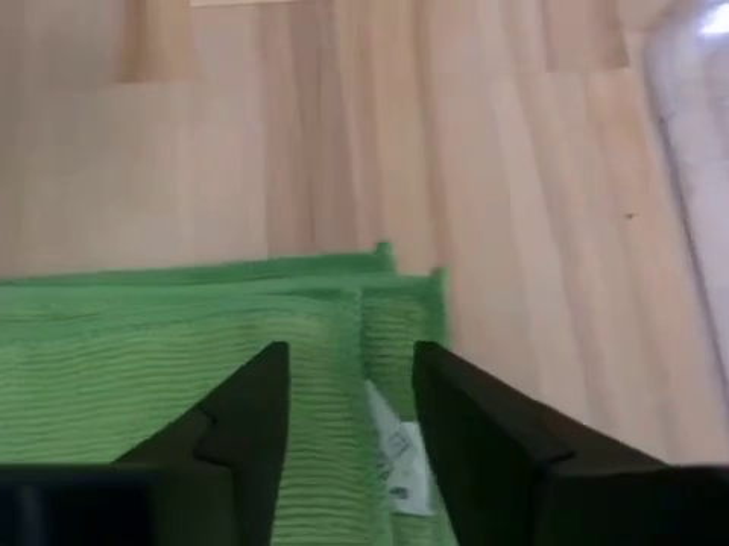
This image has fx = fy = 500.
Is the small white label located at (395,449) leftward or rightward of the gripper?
right
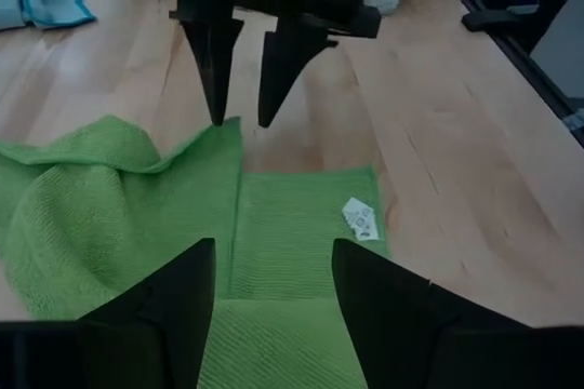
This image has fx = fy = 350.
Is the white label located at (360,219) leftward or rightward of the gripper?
right
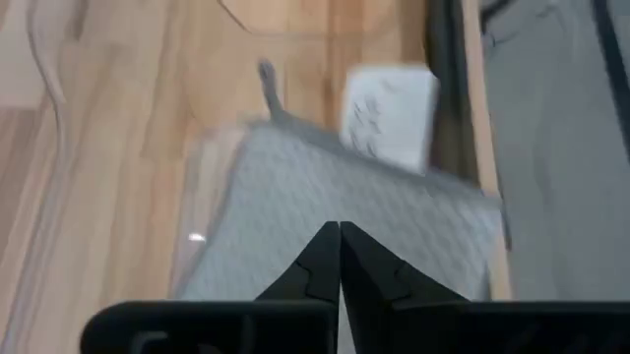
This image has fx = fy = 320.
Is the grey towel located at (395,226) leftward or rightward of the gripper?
right
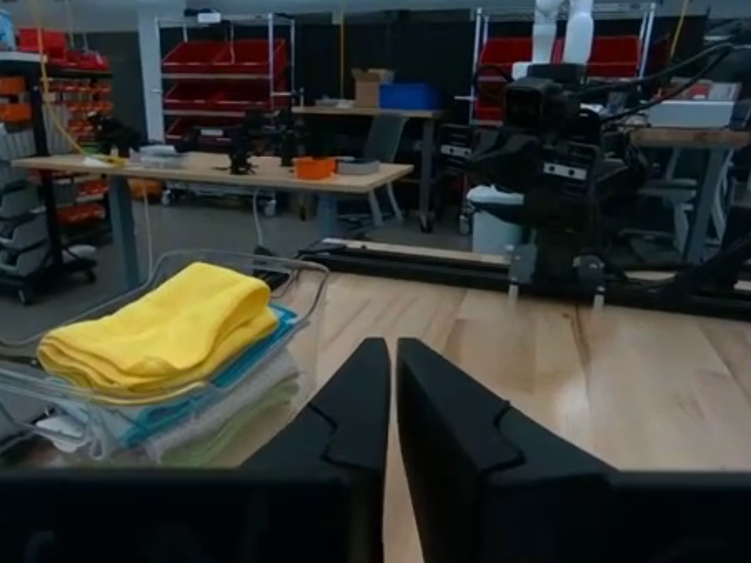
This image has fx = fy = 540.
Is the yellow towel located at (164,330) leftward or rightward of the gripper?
left
